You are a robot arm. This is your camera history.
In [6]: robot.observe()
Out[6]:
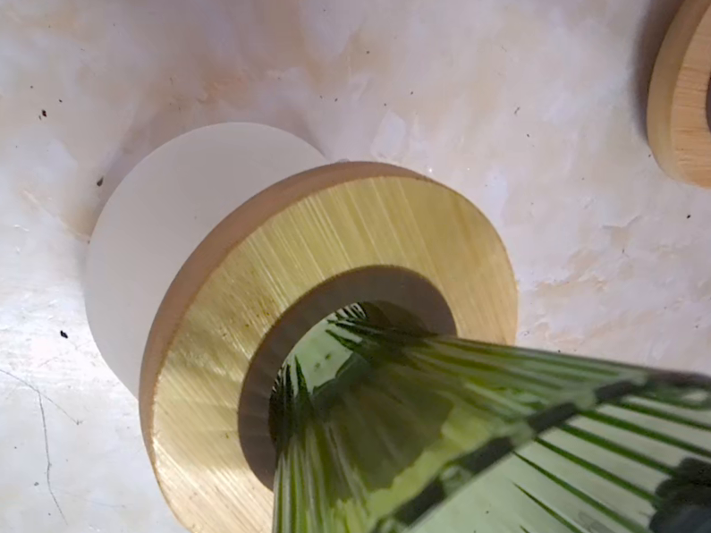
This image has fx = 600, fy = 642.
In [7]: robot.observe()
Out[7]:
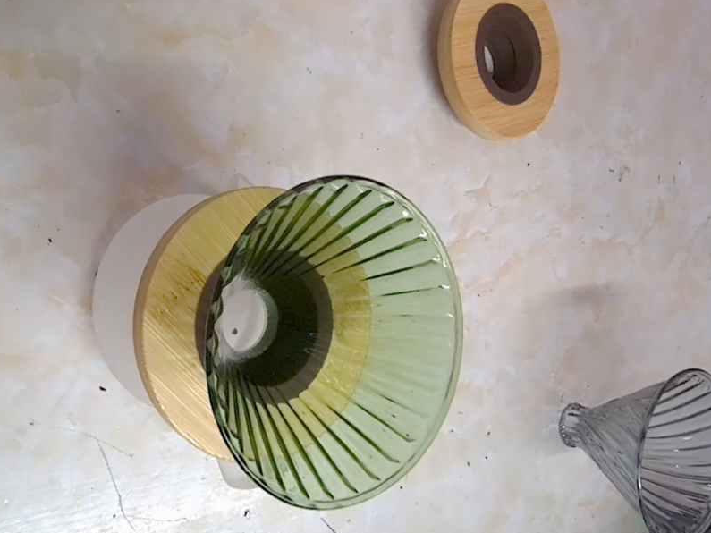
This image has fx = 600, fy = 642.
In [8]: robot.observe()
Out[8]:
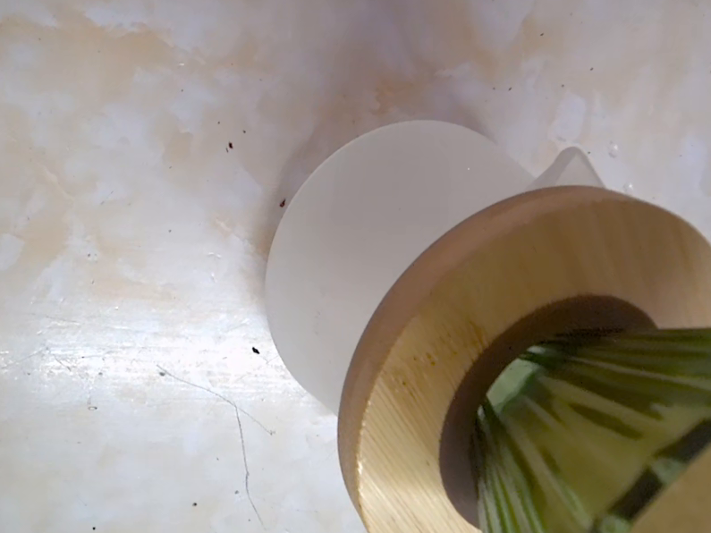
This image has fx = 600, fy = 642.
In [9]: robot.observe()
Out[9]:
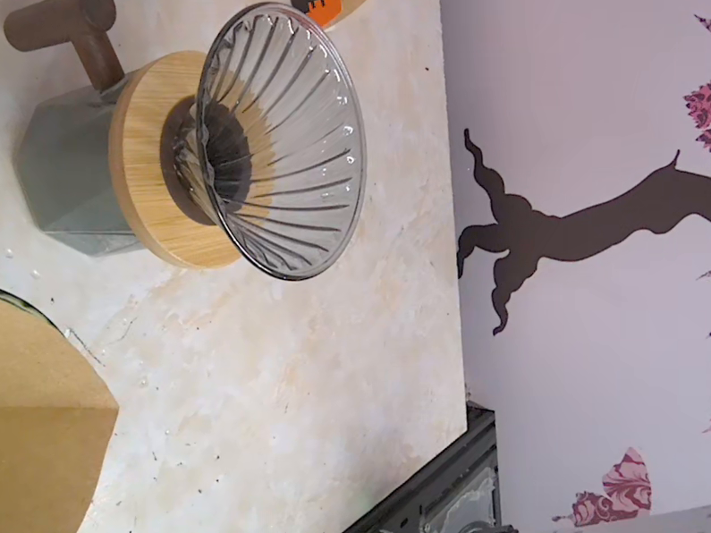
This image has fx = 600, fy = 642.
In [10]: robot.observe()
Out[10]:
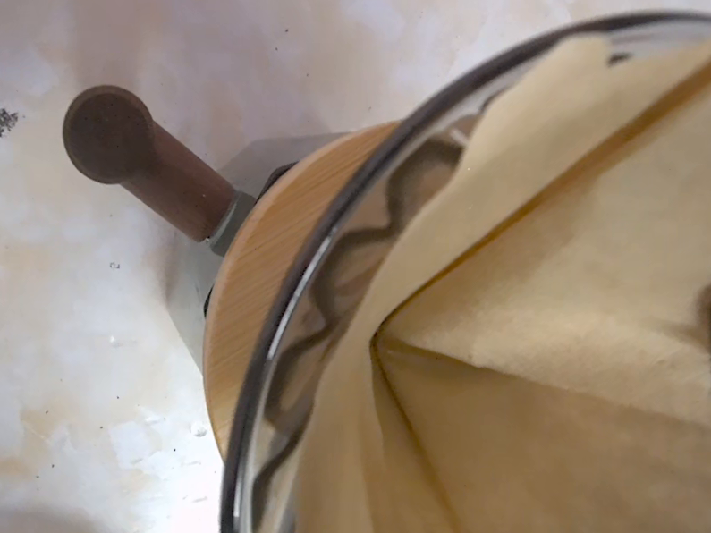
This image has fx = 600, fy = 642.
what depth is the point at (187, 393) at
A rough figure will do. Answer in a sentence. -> In camera coordinates, the point at (187, 393) has a depth of 22 centimeters.
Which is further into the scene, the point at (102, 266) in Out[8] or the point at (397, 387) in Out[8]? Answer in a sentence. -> Of the point at (102, 266) in Out[8] and the point at (397, 387) in Out[8], the one with the larger depth is the point at (102, 266) in Out[8].
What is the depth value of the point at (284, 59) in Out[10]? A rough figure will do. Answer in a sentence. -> Relative to the camera, the point at (284, 59) in Out[10] sits at a depth of 22 centimeters.
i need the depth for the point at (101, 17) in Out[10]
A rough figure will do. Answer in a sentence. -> As far as I can tell, the point at (101, 17) in Out[10] is 20 centimeters from the camera.
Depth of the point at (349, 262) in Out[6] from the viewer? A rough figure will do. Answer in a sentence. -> The depth of the point at (349, 262) in Out[6] is 13 centimeters.
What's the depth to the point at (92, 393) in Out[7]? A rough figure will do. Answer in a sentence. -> The camera is separated from the point at (92, 393) in Out[7] by 28 centimeters.
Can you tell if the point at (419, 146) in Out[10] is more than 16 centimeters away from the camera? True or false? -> False.
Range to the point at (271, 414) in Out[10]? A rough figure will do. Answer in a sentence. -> From the lens, the point at (271, 414) in Out[10] is about 7 centimeters away.
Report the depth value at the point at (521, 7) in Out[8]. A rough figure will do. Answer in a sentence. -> The point at (521, 7) in Out[8] is at a depth of 22 centimeters.
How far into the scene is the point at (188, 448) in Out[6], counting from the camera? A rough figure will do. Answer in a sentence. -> In camera coordinates, the point at (188, 448) in Out[6] has a depth of 13 centimeters.
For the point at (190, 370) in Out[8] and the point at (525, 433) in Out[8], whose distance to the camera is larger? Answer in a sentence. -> Between the point at (525, 433) in Out[8] and the point at (190, 370) in Out[8], the one that lies farther from the camera is the point at (190, 370) in Out[8].
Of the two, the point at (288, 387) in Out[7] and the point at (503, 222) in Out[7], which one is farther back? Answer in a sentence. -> Between the point at (288, 387) in Out[7] and the point at (503, 222) in Out[7], the one lying at greater depth is the point at (503, 222) in Out[7].
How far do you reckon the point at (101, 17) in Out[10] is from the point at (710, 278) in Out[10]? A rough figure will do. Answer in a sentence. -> The real-world distance between the point at (101, 17) in Out[10] and the point at (710, 278) in Out[10] is approximately 19 centimeters.
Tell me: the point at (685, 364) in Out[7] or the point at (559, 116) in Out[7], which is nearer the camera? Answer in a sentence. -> Of the point at (685, 364) in Out[7] and the point at (559, 116) in Out[7], the camera is closer to the point at (559, 116) in Out[7].
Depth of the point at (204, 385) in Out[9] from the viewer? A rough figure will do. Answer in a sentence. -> The estimated depth of the point at (204, 385) in Out[9] from the camera is 43 centimeters.
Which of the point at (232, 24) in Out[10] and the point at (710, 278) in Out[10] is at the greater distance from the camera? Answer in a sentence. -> From the camera's viewpoint, the farther of the point at (232, 24) in Out[10] and the point at (710, 278) in Out[10] is the point at (232, 24) in Out[10].
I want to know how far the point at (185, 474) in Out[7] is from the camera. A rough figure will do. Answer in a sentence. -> As far as I can tell, the point at (185, 474) in Out[7] is 31 centimeters from the camera.
